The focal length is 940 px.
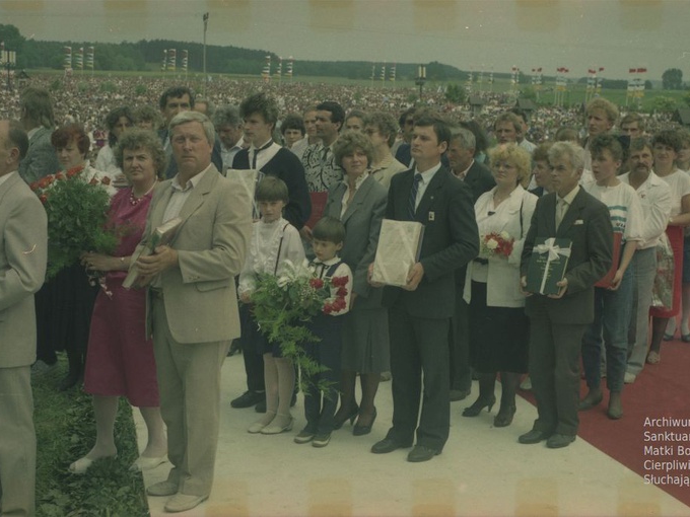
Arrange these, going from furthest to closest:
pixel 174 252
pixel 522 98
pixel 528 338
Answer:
pixel 522 98 > pixel 528 338 > pixel 174 252

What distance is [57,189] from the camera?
548 centimetres

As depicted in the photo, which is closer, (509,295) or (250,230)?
(250,230)

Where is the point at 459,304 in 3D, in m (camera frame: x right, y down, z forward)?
(0.80, 0.32, 6.58)

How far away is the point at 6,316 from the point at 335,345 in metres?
2.23

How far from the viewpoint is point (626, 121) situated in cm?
836

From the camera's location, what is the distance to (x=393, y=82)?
1064 cm

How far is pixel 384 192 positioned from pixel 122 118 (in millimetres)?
2641

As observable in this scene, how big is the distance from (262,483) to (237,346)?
2978 millimetres

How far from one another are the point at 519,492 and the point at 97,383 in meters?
2.47

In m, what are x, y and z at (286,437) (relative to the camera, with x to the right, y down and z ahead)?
(-0.38, 1.16, 6.10)

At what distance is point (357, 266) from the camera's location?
603 centimetres

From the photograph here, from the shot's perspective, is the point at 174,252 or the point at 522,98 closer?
the point at 174,252

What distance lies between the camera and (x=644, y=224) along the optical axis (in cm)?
704

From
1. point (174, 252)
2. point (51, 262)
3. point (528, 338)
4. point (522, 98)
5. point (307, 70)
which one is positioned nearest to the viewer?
point (174, 252)

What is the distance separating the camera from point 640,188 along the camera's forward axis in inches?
279

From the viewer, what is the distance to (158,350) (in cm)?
497

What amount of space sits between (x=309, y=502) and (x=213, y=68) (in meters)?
5.77

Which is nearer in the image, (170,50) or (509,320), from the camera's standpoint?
(509,320)

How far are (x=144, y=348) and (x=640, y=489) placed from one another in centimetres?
293

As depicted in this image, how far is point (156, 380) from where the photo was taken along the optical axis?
17.8ft

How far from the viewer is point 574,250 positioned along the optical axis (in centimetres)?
589

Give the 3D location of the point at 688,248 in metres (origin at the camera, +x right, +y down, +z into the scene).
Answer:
(3.14, -0.09, 8.55)
